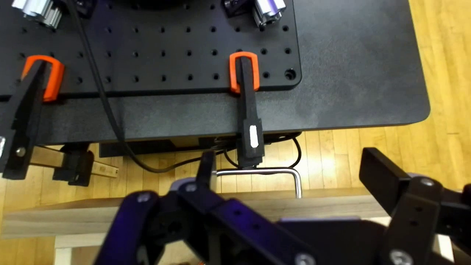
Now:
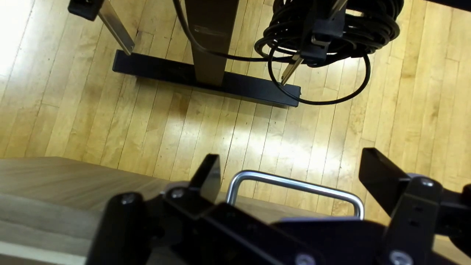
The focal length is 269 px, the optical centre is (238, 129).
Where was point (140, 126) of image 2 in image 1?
hidden
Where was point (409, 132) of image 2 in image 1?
[375, 137]
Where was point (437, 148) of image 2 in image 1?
[403, 144]
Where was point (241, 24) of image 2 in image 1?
hidden
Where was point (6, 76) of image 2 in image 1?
[2, 188]
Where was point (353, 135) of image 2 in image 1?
[327, 152]
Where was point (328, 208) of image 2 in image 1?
hidden
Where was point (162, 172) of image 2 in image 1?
hidden
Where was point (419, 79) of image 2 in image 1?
hidden
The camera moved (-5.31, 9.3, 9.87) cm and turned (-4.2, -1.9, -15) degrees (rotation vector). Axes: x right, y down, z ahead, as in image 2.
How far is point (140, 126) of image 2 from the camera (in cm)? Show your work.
In image 1: hidden, so can't triangulate
Depth by eye ~ 91.0 cm
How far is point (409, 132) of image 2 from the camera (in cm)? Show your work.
In image 1: (375, 137)
Lens distortion: small
Corrected for the turn = (375, 137) rotated by (4.2, 1.9, 15) degrees = (381, 154)
Shift in x = 381 - 409 = -28 px
Pixels from centre = 381 - 238 = 143 px
Depth = (focal length * move right - pixels from centre * move ahead) / shift = (269 * (-5.31) - 143 * 9.87) / (-28) = (-1428.39 - 1411.41) / (-28) = -2839.8 / (-28) = 101.4 cm
